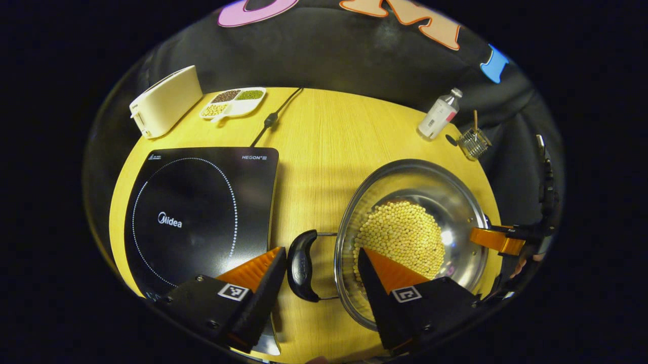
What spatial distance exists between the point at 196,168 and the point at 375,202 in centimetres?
25.9

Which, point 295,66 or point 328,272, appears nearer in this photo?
point 328,272

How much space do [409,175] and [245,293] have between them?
227mm

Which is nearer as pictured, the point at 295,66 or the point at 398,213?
the point at 398,213

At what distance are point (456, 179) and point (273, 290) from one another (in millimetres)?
279

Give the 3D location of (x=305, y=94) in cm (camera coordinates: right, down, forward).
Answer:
(-5.0, -27.5, 36.9)

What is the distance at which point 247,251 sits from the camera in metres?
0.137

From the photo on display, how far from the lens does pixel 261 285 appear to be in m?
0.082

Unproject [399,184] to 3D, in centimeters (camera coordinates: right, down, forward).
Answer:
(10.7, 0.0, 21.1)

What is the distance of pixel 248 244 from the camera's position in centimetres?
14.1

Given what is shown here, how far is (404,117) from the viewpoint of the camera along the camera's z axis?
0.388m

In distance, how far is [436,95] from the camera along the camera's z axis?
1.164 ft

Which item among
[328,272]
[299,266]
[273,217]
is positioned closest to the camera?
[299,266]

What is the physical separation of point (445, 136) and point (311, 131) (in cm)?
42.7

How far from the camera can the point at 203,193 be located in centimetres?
15.6

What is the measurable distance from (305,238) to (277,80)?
1.516 feet

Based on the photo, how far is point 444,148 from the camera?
35.1cm

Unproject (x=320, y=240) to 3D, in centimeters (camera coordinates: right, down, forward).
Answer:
(-0.5, 8.2, 19.9)

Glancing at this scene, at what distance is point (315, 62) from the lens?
0.305m

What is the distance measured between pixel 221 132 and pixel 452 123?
756 mm

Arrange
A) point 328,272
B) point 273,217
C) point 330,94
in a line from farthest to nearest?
point 330,94 → point 273,217 → point 328,272

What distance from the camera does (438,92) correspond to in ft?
1.108
